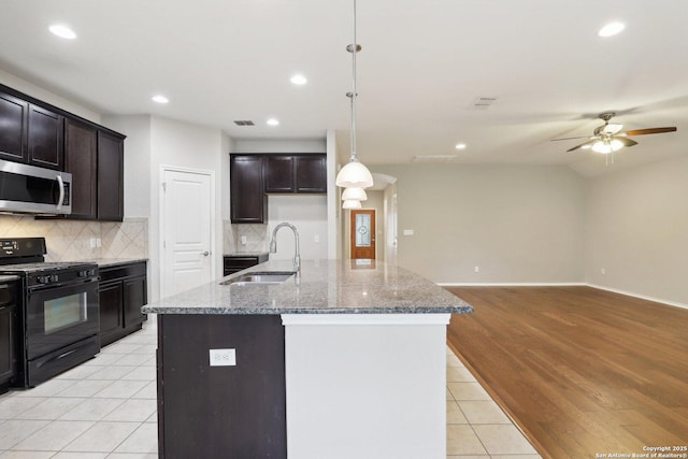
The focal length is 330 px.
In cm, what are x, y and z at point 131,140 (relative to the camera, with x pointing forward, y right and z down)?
(411, -262, -110)

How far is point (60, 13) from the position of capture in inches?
87.7

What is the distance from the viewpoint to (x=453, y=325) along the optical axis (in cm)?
425

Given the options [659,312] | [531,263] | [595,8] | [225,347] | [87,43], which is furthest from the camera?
[531,263]

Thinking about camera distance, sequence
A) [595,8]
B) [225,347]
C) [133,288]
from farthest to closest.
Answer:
[133,288] → [595,8] → [225,347]

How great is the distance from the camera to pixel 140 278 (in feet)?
12.7

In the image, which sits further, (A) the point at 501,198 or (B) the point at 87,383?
(A) the point at 501,198

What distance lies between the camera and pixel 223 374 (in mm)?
1483

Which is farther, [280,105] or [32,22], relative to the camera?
[280,105]

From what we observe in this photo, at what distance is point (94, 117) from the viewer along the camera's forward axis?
4.00 m

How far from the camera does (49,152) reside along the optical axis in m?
3.09

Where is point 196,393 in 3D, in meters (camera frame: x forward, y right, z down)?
(1.48, -0.66, 0.73)

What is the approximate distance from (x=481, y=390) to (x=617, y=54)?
2.92 m

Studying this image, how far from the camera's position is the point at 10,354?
244 centimetres

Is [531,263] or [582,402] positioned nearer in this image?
[582,402]

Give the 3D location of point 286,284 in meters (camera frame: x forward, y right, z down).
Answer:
(1.97, -0.34, 0.33)

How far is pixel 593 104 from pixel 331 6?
3377mm

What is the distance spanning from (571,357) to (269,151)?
15.0 ft

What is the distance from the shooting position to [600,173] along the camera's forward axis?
22.1ft

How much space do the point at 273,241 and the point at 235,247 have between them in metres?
2.89

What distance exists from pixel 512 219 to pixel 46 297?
7504 millimetres

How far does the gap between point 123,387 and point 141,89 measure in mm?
2797

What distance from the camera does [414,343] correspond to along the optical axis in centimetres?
145
